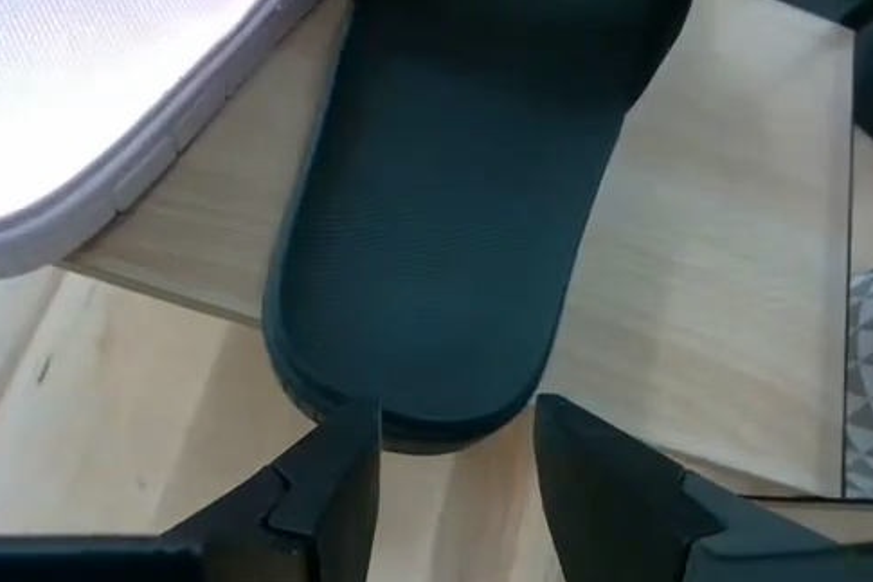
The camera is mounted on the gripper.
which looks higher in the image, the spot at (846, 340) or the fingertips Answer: The spot at (846, 340).
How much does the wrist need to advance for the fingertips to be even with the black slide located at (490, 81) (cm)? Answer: Roughly 8.4 centimeters.
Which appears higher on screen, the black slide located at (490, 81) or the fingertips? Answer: The black slide located at (490, 81).
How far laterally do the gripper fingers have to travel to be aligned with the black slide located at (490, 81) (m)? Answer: 0.011 meters right.
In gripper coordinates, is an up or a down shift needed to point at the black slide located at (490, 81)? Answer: Up.
